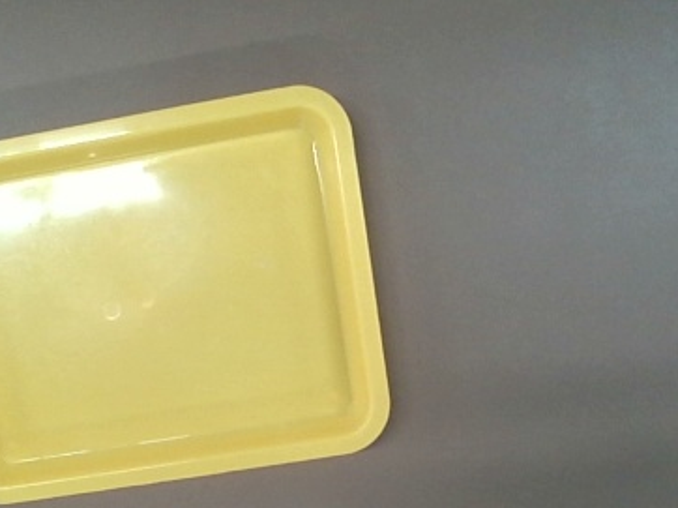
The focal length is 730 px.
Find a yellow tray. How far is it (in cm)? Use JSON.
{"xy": [143, 287], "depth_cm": 55.3}
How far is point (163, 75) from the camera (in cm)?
53.1
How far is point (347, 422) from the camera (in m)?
0.548
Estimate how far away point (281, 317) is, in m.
0.551
